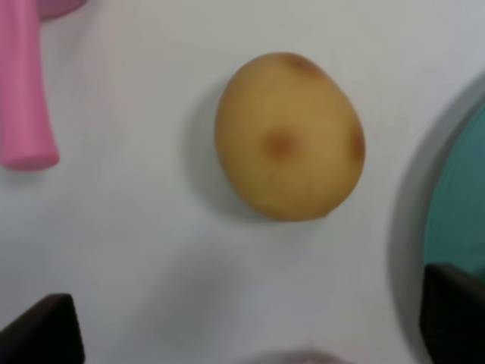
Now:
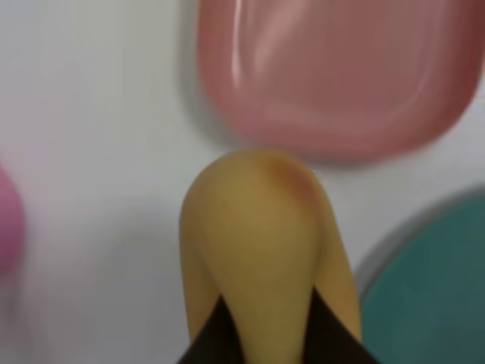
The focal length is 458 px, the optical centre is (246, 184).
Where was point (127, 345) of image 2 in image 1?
[203, 109]
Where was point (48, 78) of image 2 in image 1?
out of view
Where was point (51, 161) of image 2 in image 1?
out of view
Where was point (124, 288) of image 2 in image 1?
[216, 42]
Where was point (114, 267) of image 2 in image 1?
[212, 14]
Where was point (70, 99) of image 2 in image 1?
out of view
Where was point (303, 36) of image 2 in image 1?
out of view
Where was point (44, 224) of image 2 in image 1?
out of view
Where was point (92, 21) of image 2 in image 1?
out of view
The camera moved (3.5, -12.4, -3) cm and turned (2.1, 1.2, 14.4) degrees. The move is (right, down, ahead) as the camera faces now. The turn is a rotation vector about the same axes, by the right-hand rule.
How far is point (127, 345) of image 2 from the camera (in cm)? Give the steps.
Same point in image 1: (203, 109)
Lens distortion: small
With the camera's turn undone = (203, 109) rotated by (-2.1, -1.2, -14.4) degrees = (178, 140)
Parallax in y = 140 - 345 = -205 px
Pixels from centre = 140 - 184 = -44 px
Depth = (focal length * move down - pixels from centre * move ahead) / parallax = (458 * (-12.4) - (-44) * (-3)) / (-205) = (-5679.2 - 132) / (-205) = -5811.2 / (-205) = 28.3 cm
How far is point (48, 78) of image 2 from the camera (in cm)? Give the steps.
Same point in image 1: out of view, so can't triangulate
Depth by eye: about 27.0 cm
